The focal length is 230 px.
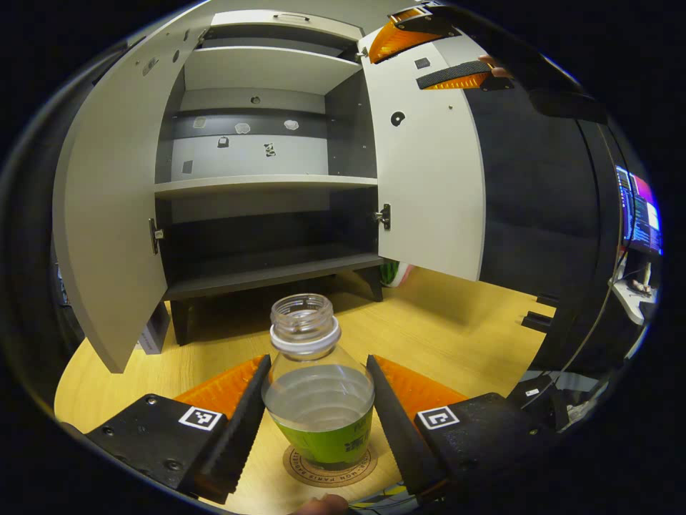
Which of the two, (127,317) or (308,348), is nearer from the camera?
(308,348)

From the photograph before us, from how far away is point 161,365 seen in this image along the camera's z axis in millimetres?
270

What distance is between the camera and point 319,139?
0.65 meters

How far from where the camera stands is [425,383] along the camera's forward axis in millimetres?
99

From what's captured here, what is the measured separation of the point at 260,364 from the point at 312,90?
2.806 feet

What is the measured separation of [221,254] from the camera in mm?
556

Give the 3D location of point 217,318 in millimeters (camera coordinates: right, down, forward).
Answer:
(-292, 164, 462)

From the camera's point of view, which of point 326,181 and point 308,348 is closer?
point 308,348

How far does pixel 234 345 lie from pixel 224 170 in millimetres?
500

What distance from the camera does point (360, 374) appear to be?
10.7 centimetres

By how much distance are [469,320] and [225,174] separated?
74.9 cm

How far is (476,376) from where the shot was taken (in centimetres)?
28.5

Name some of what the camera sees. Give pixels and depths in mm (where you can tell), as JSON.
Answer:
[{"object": "wooden table", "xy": [449, 336], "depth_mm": 410}, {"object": "lit monitor", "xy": [642, 214]}, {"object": "grey cabinet", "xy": [263, 182], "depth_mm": 363}, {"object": "round cork coaster", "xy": [302, 468]}, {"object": "clear bottle", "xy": [320, 408]}]

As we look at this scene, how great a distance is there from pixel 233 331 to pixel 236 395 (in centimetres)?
39.7

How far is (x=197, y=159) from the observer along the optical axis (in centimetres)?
47.0

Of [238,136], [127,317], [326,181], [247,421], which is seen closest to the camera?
[247,421]

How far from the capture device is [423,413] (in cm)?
6.7

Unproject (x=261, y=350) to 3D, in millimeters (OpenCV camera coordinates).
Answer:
(-148, 197, 371)
